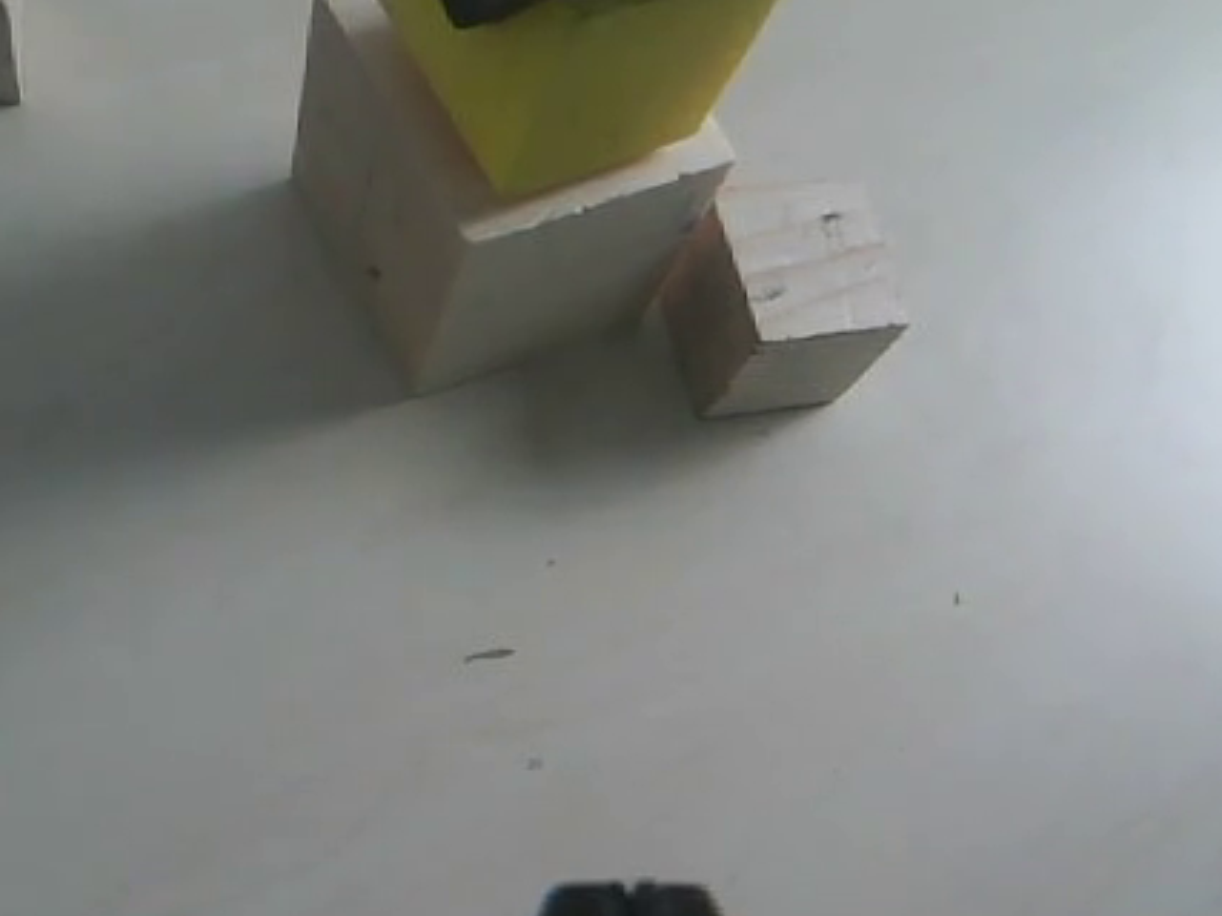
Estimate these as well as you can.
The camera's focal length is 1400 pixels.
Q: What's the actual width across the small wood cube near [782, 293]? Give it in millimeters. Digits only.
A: 67
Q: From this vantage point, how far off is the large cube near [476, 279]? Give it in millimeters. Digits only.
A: 349
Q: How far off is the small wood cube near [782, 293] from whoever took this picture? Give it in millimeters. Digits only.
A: 391
